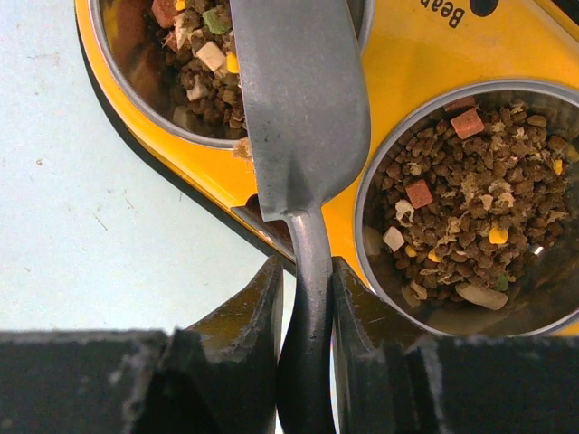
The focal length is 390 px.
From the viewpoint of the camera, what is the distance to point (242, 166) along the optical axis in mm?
204

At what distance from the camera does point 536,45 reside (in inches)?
6.54

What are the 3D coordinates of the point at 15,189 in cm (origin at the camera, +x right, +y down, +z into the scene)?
(-19.8, -2.0, 28.8)

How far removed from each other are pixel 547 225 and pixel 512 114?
0.070 meters

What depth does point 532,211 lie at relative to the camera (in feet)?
0.678

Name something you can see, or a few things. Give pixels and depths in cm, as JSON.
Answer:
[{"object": "grey metal scoop", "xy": [300, 100], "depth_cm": 11.5}, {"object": "feeder", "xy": [427, 54], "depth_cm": 17.5}]

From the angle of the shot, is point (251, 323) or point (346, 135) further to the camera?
point (346, 135)

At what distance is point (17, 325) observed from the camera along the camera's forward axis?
12.76 inches

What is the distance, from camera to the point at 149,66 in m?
0.218

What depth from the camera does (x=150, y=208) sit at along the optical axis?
0.273 meters

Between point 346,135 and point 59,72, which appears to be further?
point 59,72

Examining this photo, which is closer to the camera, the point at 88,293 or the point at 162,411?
the point at 162,411

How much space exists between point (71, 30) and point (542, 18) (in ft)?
0.868

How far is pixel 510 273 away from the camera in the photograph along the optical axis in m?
0.222

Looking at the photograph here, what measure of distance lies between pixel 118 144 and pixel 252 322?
220mm

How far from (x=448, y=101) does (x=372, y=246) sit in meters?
0.085

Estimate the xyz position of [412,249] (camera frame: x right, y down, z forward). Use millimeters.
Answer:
(71, 19, 223)

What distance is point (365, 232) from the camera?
210 mm
